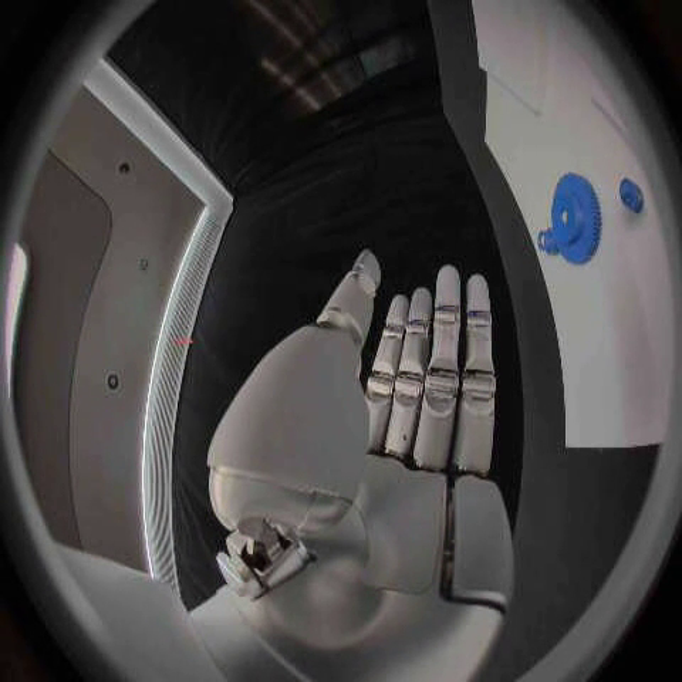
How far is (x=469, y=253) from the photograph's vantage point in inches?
22.97

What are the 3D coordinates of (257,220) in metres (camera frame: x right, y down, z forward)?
(-0.587, -0.664, 1.160)

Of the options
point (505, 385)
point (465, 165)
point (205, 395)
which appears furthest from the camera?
point (205, 395)

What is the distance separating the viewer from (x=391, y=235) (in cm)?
72.8

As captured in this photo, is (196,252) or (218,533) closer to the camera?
(218,533)

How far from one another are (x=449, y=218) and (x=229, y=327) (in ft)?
3.877

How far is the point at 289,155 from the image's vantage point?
3.824ft

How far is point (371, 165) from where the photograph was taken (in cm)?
87.1

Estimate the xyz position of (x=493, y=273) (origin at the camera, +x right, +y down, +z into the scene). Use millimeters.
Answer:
(515, -183, 518)

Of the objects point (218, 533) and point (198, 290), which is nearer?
point (218, 533)

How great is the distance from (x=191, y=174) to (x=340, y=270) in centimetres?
151.6

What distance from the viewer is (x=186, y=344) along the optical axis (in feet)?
3.831

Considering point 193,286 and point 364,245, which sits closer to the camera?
point 364,245

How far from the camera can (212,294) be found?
46.31 inches

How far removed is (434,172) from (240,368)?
1207 mm

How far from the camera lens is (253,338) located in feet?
2.884

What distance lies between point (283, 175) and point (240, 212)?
44.1cm

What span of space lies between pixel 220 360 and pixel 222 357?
0.018m

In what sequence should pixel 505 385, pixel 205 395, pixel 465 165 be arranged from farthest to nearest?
pixel 205 395
pixel 465 165
pixel 505 385

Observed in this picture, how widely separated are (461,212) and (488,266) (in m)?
0.226

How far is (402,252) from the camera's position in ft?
2.271

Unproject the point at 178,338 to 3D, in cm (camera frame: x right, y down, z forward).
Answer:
(-121.2, -1.0, 111.4)

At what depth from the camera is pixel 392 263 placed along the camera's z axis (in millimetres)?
698
